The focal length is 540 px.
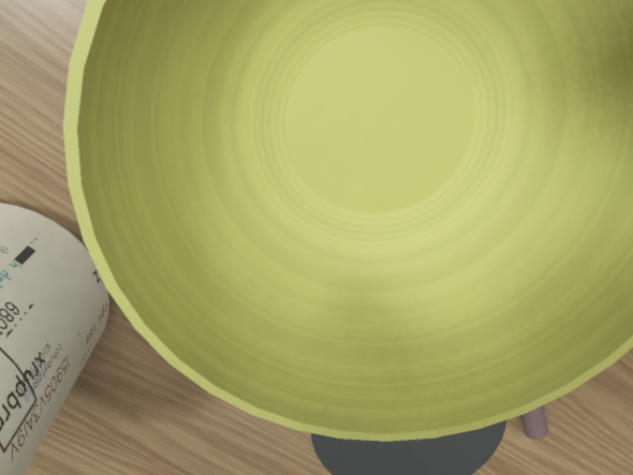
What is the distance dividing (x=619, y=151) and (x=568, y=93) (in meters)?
0.023

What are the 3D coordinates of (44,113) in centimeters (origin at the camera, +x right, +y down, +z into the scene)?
(-9.1, -4.2, 18.2)

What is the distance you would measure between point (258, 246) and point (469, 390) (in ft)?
0.272

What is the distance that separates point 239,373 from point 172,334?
24mm

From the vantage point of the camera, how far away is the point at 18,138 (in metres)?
0.185

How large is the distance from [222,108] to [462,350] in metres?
0.110

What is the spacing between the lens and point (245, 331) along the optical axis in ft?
0.564

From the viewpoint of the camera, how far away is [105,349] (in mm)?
224

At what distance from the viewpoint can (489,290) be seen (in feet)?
0.609

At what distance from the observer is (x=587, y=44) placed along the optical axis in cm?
15.4

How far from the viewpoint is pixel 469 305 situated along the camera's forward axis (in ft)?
0.613

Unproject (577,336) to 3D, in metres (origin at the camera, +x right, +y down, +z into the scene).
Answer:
(0.078, 0.029, 0.161)

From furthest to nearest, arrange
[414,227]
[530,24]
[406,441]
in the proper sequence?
[406,441], [414,227], [530,24]

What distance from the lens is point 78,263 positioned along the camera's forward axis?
0.624 ft

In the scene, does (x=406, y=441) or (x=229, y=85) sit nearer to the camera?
(x=229, y=85)

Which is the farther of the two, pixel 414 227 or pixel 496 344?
pixel 414 227

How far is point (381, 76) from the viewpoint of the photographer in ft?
0.576
